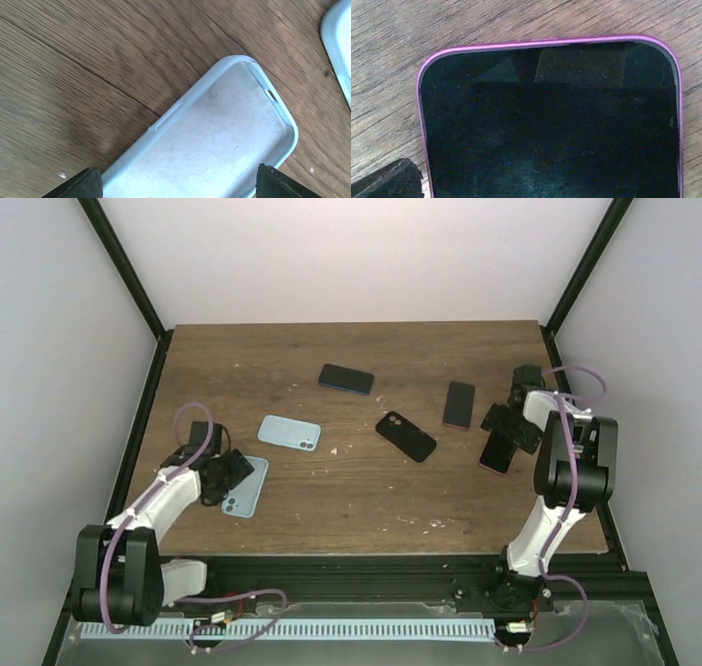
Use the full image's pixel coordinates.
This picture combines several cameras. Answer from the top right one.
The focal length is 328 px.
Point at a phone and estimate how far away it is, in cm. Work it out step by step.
Location: (548, 136)
Edge pixels: (427, 152), (679, 148)
Size in the image = √((679 − 427)² + (152 − 148)²) = 252 px
Actual size ≈ 7.0 cm
Distance from the camera = focal length × actual size ÷ size in the image = 328 × 7.0 ÷ 252 = 9.1 cm
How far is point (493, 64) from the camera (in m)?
0.087
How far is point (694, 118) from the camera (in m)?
0.093
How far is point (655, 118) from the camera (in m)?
0.087
